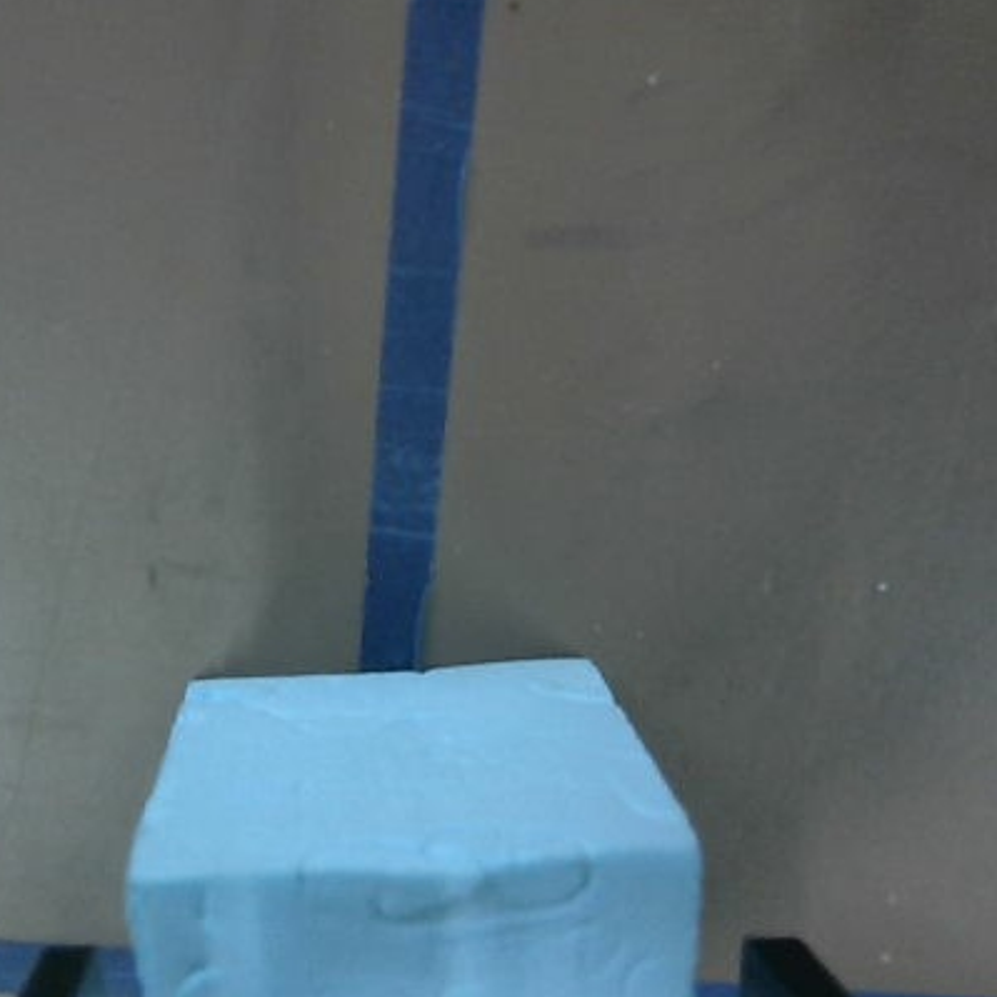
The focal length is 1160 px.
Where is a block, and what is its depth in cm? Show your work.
Location: (416, 890)
Endpoints: (128, 909), (698, 909)
Apparent size = 698 - 128 = 570 px
True size ≈ 5.9 cm
Depth = focal length · true size / apparent size = 1160 · 5.9 / 570 = 12.0 cm
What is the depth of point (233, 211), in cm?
15.9
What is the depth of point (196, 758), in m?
0.14
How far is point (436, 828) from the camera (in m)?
0.12
